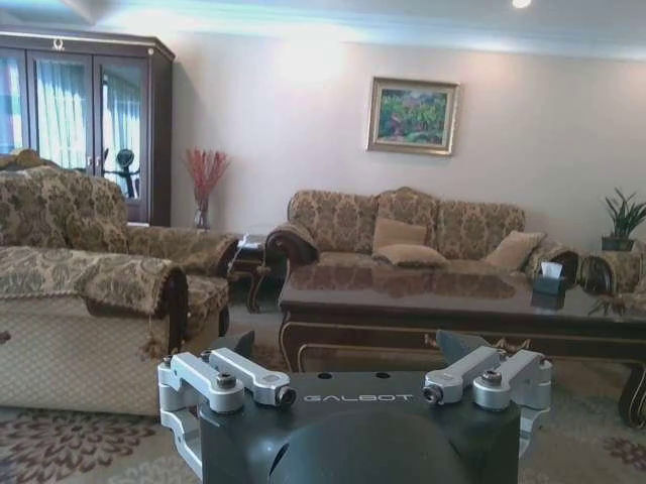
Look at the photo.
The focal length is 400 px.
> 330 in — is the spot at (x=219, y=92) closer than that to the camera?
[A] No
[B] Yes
[B]
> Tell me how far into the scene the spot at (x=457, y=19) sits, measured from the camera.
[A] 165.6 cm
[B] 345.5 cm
[B]
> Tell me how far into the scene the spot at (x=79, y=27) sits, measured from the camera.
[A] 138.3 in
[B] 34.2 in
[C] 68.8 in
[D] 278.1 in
[A]
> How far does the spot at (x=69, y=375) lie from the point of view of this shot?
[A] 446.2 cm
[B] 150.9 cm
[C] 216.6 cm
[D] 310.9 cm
[B]
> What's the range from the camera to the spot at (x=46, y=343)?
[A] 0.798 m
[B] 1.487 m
[B]
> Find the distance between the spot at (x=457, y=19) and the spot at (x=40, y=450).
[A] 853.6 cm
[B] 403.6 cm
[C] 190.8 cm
[B]
